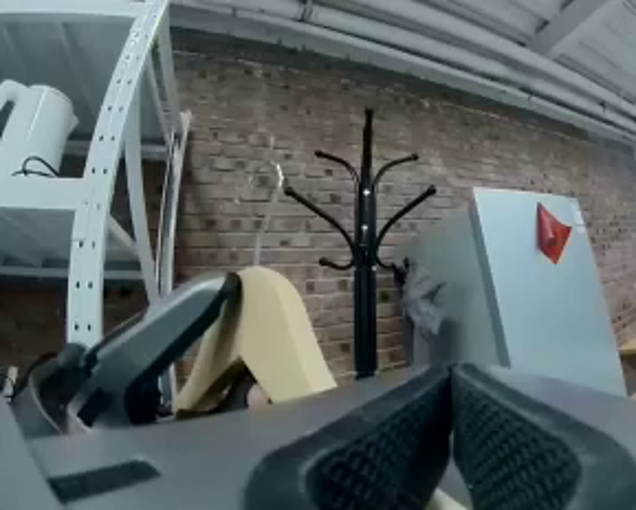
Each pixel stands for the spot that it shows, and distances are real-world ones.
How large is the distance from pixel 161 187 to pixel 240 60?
71.9 centimetres

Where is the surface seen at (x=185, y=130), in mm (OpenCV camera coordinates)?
(-521, -447, 1263)

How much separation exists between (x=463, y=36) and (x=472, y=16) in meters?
0.507

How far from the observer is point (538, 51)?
162.0 cm

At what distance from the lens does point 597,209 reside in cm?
190.0

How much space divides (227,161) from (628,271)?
2804 millimetres

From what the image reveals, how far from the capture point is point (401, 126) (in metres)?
1.617

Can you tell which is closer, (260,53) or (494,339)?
(494,339)

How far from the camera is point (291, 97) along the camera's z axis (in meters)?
1.510

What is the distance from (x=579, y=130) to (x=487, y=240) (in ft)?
7.975

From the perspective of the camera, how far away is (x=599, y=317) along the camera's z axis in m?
0.812

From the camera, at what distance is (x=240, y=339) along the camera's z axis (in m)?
0.194

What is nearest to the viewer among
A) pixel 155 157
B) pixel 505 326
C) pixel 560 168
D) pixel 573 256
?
pixel 505 326

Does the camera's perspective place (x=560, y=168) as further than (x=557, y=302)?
Yes

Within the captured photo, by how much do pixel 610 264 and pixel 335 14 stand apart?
2.456 metres

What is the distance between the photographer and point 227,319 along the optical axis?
202 millimetres

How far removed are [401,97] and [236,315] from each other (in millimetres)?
1786

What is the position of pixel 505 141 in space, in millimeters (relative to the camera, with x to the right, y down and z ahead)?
(1162, -724, 1801)

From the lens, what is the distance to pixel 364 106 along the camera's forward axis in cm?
159.1

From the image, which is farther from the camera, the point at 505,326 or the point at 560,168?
the point at 560,168

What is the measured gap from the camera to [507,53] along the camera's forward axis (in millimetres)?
1396

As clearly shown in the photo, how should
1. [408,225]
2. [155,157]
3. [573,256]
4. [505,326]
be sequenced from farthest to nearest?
[408,225], [155,157], [573,256], [505,326]

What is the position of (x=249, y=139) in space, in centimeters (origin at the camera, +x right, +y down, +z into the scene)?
(-30.4, -47.4, 141.5)
